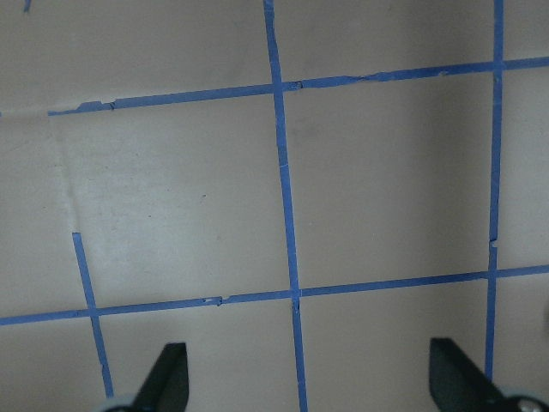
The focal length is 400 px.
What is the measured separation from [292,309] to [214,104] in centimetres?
25.6

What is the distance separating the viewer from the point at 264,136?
43.6cm

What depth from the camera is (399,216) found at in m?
0.46

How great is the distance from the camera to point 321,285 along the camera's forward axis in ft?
1.57

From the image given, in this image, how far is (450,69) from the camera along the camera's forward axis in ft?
1.39

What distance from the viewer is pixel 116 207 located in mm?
450

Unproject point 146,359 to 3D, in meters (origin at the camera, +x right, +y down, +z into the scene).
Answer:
(-0.160, 0.188, 0.493)

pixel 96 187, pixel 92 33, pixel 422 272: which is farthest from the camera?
pixel 422 272

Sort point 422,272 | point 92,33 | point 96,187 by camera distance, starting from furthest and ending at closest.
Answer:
point 422,272 > point 96,187 > point 92,33

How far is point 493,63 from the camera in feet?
1.38

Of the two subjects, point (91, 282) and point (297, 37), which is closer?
point (297, 37)

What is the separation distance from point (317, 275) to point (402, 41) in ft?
0.90

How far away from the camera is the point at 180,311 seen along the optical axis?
48.1 centimetres

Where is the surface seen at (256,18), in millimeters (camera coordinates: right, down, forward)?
(-19, -194, 408)

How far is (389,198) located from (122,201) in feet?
0.99

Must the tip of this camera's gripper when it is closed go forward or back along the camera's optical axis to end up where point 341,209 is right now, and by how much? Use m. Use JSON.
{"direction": "forward", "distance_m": 0.297}

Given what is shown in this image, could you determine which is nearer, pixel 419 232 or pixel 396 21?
pixel 396 21

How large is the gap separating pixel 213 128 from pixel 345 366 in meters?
0.33

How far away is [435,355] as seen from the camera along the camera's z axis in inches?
5.49

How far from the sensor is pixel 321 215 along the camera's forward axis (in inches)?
18.03

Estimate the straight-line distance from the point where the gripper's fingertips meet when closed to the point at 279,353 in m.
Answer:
0.36

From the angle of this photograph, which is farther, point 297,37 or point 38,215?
point 38,215

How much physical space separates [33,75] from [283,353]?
1.389ft

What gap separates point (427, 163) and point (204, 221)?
26.0 cm

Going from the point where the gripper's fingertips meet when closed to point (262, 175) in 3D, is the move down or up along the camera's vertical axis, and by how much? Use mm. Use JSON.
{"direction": "up", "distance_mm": 93}

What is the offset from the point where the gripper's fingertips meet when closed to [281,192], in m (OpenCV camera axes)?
(-0.005, -0.074, 0.290)

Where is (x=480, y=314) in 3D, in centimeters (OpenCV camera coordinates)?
(25.4, 13.3, 49.3)
